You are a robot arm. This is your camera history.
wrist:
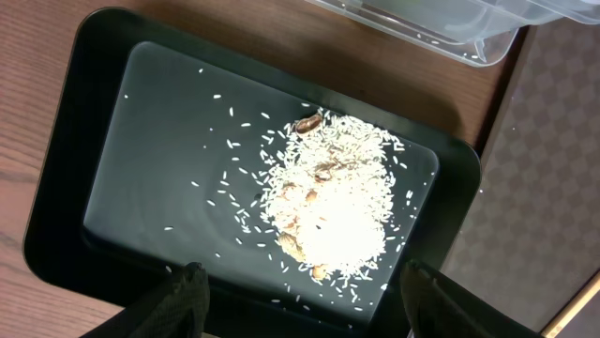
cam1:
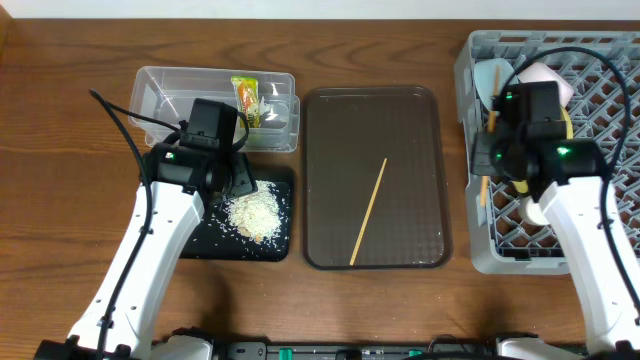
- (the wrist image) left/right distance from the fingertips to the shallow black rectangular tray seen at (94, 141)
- Left by 15.1 cm.
